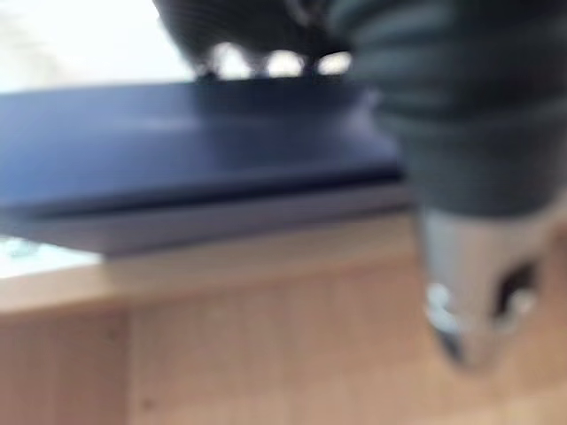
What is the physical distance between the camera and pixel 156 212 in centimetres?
7.4

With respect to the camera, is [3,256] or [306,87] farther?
[3,256]

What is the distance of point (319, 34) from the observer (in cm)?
8.8

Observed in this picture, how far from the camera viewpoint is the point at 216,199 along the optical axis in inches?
3.02

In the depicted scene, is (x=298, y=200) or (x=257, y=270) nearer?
(x=298, y=200)

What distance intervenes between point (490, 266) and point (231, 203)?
0.066 m

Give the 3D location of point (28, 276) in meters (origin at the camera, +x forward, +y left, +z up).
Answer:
(0.129, 0.121, -0.022)

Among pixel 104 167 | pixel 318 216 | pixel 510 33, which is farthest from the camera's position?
pixel 318 216

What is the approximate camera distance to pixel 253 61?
9.4 centimetres

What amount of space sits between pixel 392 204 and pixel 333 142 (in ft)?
0.138

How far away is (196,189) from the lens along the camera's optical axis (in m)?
0.073

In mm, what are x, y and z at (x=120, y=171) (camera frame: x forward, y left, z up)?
(71, 44, 15)

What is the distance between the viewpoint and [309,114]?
0.273ft

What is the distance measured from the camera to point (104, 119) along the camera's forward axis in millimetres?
76

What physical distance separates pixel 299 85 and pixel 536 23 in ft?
0.192

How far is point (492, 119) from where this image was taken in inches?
1.84

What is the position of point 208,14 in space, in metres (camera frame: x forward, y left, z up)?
(0.077, 0.023, 0.060)

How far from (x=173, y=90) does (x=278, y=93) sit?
31 mm

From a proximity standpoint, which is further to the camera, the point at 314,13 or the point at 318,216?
the point at 318,216

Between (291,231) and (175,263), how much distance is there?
0.185 ft

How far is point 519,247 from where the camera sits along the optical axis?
6.0 centimetres

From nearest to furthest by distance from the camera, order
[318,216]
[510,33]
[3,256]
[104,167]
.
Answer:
1. [510,33]
2. [104,167]
3. [318,216]
4. [3,256]
